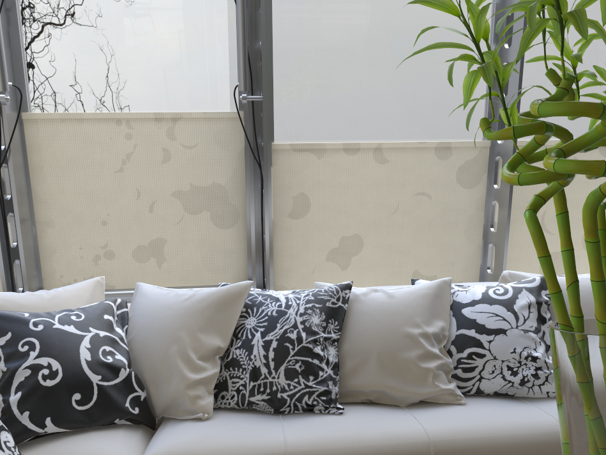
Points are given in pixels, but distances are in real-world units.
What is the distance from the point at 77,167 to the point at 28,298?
137 centimetres

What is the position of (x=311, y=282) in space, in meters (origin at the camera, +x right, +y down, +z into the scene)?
(0.06, 0.37, 3.81)

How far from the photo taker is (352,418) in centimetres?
194

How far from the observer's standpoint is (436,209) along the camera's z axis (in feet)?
12.4

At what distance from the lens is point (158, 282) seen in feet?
12.1

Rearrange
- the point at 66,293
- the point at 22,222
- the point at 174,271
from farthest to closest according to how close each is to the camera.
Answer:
the point at 174,271 > the point at 22,222 > the point at 66,293

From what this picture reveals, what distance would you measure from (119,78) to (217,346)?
202 centimetres

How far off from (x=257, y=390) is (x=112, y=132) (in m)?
2.04

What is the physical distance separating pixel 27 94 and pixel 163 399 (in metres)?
2.24

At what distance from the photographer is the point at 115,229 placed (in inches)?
141

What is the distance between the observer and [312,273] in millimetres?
3796

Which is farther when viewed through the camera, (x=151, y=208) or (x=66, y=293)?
(x=151, y=208)

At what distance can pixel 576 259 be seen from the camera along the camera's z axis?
398 centimetres

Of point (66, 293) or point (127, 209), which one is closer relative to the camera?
point (66, 293)

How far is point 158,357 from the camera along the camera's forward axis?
2.09 m

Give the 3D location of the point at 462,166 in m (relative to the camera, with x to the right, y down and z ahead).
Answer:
(1.05, -0.40, 3.71)

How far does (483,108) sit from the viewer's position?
146 inches

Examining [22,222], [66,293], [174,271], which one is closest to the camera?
[66,293]

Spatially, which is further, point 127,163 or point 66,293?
point 127,163

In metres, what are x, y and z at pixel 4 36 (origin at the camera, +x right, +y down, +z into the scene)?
(-1.68, -1.08, 3.21)

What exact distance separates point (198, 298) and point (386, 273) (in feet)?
6.26

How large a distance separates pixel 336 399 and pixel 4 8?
284 cm

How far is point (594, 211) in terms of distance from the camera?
78 cm
